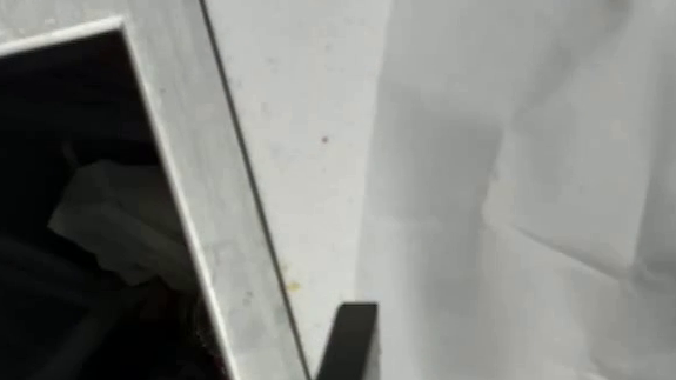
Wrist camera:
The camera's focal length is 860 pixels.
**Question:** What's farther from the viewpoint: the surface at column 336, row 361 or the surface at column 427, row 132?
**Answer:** the surface at column 427, row 132

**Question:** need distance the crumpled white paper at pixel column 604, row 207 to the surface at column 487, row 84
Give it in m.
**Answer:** 0.04 m

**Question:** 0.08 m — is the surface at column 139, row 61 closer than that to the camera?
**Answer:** no

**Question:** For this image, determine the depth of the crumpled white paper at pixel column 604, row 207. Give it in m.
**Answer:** 0.18 m

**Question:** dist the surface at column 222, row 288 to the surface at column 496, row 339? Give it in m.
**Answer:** 0.06 m

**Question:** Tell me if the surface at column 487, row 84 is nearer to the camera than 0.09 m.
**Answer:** no

